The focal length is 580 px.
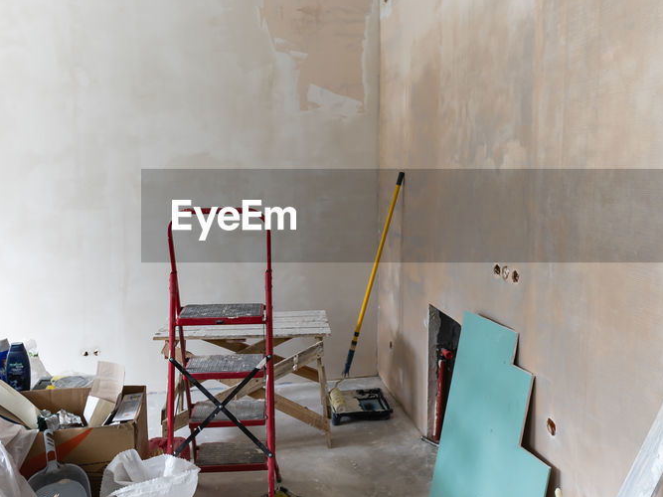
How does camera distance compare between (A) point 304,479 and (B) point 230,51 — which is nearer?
(A) point 304,479

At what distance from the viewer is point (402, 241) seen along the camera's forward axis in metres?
3.88

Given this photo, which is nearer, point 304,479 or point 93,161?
point 304,479

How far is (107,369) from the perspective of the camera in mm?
2710

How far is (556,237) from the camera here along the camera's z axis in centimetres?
203

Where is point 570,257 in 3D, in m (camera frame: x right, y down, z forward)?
(0.80, 0.03, 1.95)

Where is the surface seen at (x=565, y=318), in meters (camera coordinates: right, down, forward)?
(0.79, 0.23, 1.99)

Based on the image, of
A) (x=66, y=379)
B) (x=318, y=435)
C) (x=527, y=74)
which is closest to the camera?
(x=527, y=74)

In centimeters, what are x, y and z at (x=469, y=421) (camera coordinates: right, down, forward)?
(60, 75, 256)

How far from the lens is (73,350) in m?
4.04

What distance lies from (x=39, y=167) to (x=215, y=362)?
197 centimetres

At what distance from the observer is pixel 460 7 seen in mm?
2747

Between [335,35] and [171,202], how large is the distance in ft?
5.48

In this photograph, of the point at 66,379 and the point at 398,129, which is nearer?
the point at 66,379

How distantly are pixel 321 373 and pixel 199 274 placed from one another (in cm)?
119

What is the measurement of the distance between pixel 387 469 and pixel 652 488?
1829 mm

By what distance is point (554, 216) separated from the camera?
2033 millimetres

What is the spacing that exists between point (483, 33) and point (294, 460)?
2.41 metres

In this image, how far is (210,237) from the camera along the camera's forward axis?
412 centimetres

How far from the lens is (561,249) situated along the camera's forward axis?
2.00 metres

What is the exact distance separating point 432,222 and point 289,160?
4.41ft

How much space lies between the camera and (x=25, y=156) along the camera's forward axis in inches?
151

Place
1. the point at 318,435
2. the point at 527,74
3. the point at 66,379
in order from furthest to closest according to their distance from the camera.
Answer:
the point at 318,435
the point at 66,379
the point at 527,74
